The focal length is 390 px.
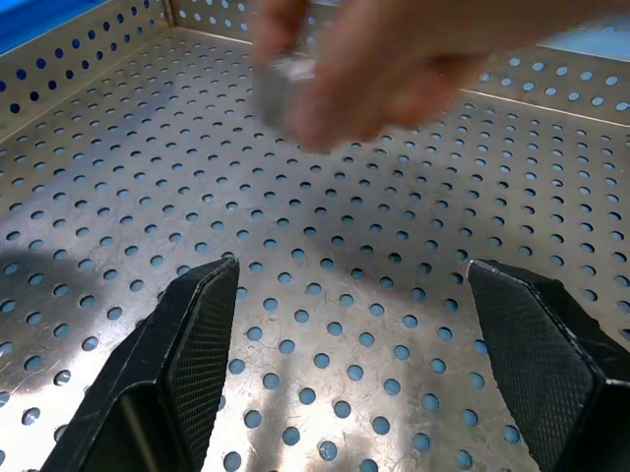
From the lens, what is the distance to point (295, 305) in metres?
0.179

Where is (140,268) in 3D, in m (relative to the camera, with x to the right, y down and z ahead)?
(-0.082, 0.017, 0.189)

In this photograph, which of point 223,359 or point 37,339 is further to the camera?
point 37,339

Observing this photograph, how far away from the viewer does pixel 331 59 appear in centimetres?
9.2

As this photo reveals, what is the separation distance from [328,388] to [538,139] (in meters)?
0.224

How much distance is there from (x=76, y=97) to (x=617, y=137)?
38.8 cm

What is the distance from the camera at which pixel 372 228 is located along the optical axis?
210mm

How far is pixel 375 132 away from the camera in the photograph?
0.377 feet

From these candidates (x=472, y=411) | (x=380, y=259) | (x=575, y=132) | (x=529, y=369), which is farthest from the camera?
(x=575, y=132)

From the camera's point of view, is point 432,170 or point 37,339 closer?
point 37,339

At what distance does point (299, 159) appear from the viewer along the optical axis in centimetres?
24.1

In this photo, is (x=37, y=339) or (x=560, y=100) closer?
(x=37, y=339)

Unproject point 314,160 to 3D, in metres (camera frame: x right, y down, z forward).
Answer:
(0.005, -0.046, 0.240)

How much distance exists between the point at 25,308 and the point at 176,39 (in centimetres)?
26.0

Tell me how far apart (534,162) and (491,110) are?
5.8cm

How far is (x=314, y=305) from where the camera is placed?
0.179 m

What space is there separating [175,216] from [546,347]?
0.606ft

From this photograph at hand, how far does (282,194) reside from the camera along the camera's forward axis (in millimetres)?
222

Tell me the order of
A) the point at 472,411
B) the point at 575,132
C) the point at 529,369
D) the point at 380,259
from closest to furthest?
the point at 529,369 → the point at 472,411 → the point at 380,259 → the point at 575,132

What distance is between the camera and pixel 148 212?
211 mm

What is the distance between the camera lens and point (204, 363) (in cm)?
7.3

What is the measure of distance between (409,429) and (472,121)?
0.703ft

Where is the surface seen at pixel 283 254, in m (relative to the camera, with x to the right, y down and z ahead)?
(-0.011, 0.010, 0.197)
